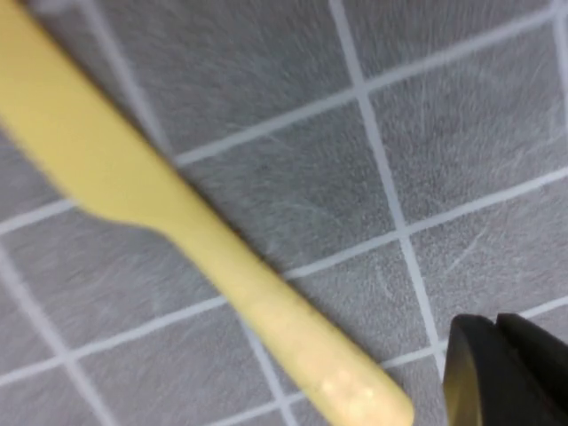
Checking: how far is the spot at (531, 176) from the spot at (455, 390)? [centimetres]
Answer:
The distance is about 7.9 centimetres.
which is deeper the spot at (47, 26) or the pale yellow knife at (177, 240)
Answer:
The pale yellow knife at (177, 240) lies farther out.
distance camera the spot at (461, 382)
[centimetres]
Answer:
About 10.2 centimetres from the camera.
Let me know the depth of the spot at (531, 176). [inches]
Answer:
About 6.2 inches from the camera.
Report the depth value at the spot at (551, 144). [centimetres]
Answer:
15.5 centimetres from the camera.
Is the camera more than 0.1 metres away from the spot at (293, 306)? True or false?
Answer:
true
